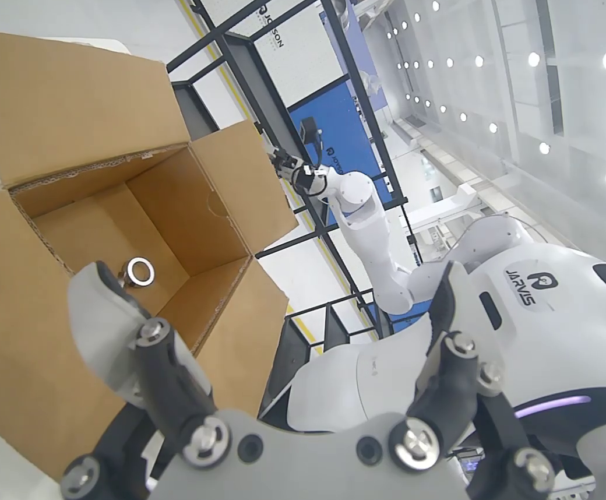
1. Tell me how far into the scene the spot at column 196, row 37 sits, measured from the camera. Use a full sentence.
As far as I can tell, the spot at column 196, row 37 is 7.9 feet from the camera.
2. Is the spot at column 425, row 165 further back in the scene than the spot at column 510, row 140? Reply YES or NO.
YES.
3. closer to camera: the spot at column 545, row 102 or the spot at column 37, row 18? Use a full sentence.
When the spot at column 545, row 102 and the spot at column 37, row 18 are compared by distance to the camera, the closer is the spot at column 37, row 18.
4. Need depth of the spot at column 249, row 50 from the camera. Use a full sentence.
The photo places the spot at column 249, row 50 at a depth of 3.6 feet.
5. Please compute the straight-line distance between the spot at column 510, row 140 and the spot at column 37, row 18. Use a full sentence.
The 3D distance between the spot at column 510, row 140 and the spot at column 37, row 18 comes to 20.8 feet.
